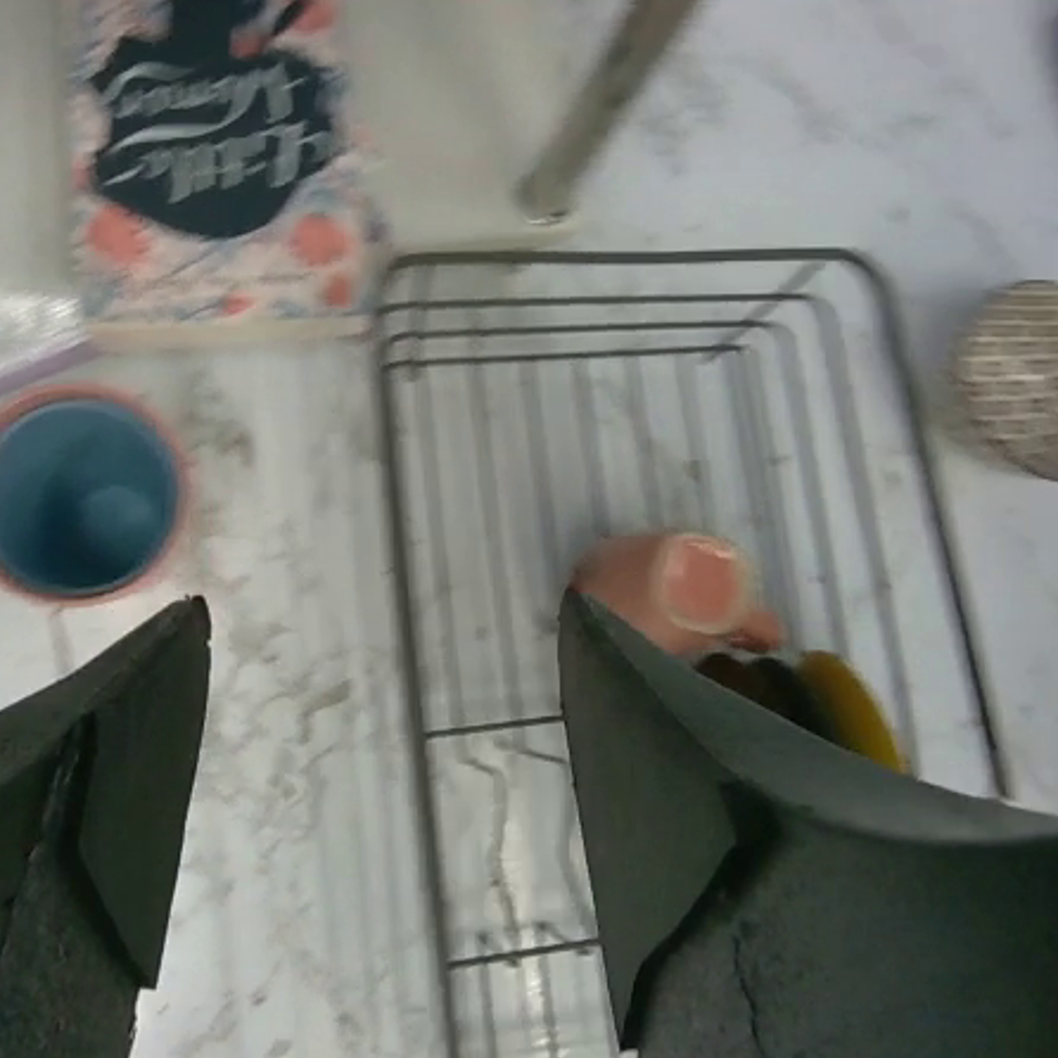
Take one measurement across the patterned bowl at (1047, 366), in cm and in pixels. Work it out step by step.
True size ≈ 11.2 cm
Edges: (1046, 281), (1046, 477)
Size in pixels = 477 - 281 = 196 px
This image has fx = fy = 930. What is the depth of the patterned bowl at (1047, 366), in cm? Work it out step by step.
Distance = focal length × true size / size in pixels = 930 × 11.2 / 196 = 53.1 cm
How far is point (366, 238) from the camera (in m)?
0.430
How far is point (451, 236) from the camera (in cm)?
46.1
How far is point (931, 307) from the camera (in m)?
0.575
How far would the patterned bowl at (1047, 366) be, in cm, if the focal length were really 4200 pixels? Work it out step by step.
Distance = focal length × true size / size in pixels = 4200 × 11.2 / 196 = 240.0 cm
